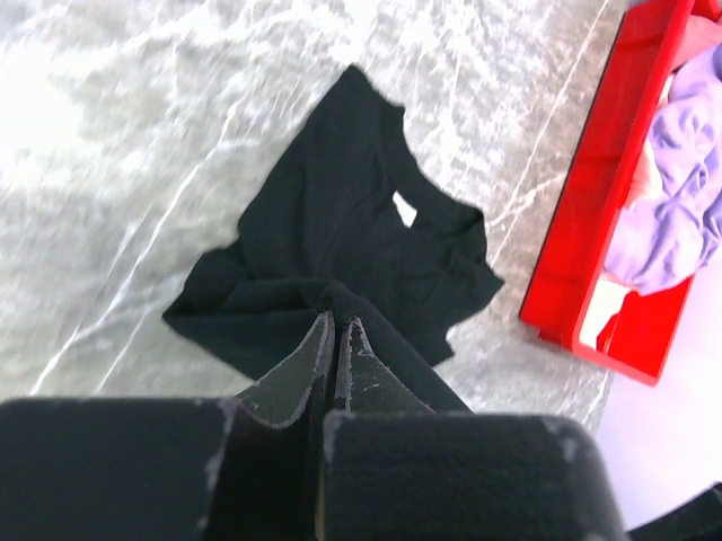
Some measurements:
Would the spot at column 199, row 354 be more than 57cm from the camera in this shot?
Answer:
No
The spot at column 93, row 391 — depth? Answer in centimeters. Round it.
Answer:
Around 27cm
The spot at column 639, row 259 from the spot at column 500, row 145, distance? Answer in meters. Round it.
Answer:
Around 0.24m
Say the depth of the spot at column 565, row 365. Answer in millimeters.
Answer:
Around 612mm
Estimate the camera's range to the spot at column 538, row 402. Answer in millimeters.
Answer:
Around 588mm
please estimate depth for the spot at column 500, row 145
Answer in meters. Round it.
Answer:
Around 0.45m
